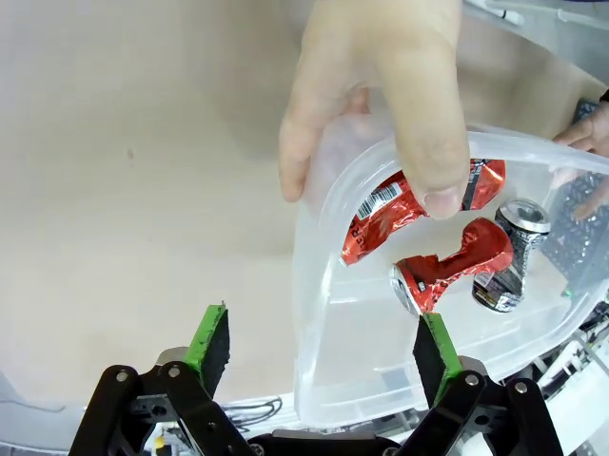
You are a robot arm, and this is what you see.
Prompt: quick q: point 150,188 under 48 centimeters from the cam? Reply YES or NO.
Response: YES

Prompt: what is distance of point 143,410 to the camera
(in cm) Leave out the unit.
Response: 9.1

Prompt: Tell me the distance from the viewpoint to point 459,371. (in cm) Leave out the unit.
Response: 9.8

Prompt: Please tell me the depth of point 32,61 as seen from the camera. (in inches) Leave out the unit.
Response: 8.0

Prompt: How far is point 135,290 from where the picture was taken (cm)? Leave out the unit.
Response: 35.9

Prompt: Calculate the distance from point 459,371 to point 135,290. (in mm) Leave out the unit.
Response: 357

